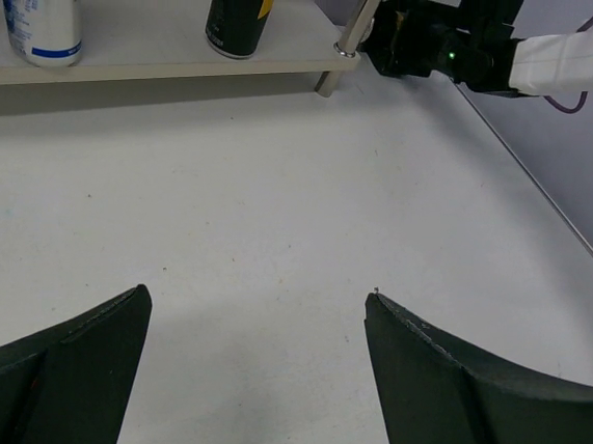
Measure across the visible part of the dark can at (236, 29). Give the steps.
Actual size: about 5.8 cm
Endpoints: (206, 29), (263, 29)
Size in the image = 263 - 206 = 57 px
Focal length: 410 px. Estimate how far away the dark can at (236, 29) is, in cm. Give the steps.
Distance = focal length * actual size / size in the image = 410 * 5.8 / 57 = 41.7 cm
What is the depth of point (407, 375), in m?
0.104
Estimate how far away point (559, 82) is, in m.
0.438
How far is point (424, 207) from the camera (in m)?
0.509
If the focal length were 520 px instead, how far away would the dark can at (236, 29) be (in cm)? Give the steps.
Distance = focal length * actual size / size in the image = 520 * 5.8 / 57 = 52.9 cm
